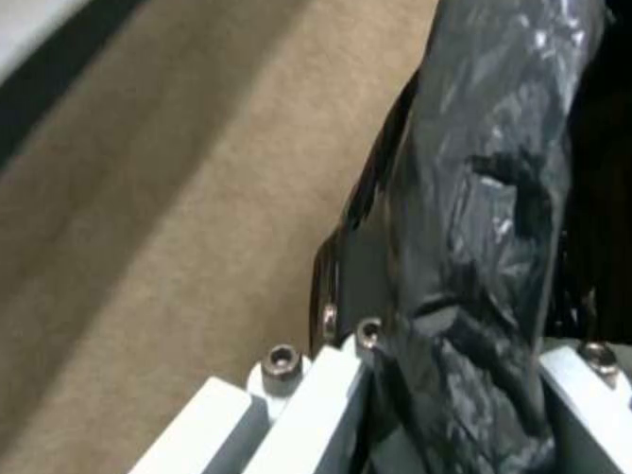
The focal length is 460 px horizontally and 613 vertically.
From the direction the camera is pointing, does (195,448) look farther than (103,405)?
No

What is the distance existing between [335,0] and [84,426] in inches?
18.69

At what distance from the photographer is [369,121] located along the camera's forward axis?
58.9 centimetres

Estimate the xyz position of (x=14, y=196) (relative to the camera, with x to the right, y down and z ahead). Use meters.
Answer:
(-0.290, -0.030, 0.479)

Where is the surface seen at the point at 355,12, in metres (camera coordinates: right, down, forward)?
(0.056, -0.231, 0.628)

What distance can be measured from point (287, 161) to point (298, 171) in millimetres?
16

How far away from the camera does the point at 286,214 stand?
53.1 cm

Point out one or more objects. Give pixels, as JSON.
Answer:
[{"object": "glossy black bag", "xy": [486, 167]}]

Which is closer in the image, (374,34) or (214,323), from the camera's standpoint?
(214,323)

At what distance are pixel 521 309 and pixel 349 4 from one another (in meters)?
0.611

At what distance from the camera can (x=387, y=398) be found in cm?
8.1

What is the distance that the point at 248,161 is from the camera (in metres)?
0.539

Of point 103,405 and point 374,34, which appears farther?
point 374,34

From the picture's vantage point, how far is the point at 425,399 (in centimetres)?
7.0

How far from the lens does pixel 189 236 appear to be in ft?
1.651

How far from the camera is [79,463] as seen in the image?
16.94 inches

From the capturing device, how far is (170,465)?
73 mm

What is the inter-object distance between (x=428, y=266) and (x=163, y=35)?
551 mm
